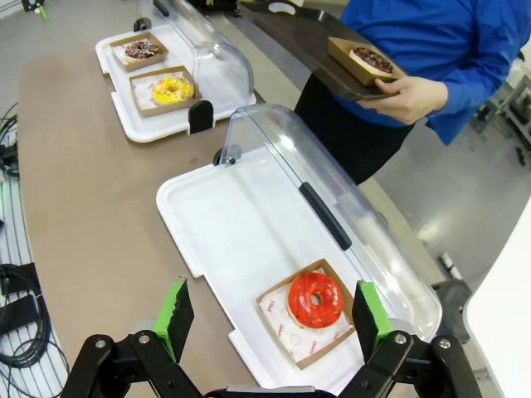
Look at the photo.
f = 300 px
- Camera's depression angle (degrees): 56
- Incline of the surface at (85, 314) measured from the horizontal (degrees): 0
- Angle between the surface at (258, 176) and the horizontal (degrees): 1
